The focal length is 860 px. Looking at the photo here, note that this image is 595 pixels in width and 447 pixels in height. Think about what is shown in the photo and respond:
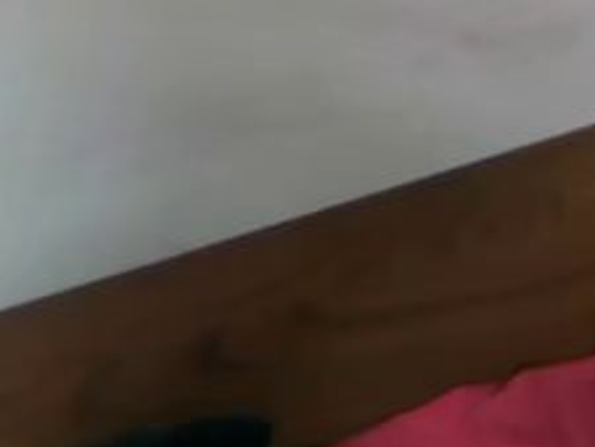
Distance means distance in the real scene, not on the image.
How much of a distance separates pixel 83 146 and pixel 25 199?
0.189ft

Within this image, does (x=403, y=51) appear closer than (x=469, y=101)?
Yes

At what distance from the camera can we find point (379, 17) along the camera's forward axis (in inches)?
20.28

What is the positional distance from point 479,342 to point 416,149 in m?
0.14

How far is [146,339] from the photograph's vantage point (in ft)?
1.99

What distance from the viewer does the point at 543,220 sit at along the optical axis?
65.6 centimetres

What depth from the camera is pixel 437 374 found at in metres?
0.59

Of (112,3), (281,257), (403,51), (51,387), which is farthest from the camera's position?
(281,257)

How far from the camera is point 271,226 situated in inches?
25.83

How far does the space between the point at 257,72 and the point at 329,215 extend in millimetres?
175

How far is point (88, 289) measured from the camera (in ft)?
2.06

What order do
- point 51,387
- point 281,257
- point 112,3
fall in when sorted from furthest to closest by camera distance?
point 281,257 → point 51,387 → point 112,3

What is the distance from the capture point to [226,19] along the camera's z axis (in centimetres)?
47.1

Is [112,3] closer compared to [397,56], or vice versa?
[112,3]

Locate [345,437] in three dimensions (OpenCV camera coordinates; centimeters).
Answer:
(2.8, 13.9, 57.1)

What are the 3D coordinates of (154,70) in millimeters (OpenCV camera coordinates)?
(-82, -87, 481)

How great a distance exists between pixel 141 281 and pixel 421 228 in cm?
20.9

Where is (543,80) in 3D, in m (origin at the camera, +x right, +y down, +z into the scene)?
(0.165, -0.099, 0.629)

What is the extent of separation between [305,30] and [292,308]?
0.21m

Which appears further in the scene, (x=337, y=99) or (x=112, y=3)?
(x=337, y=99)

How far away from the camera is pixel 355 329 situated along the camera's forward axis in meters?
0.61

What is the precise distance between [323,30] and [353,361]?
0.23 m

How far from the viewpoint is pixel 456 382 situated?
0.59m
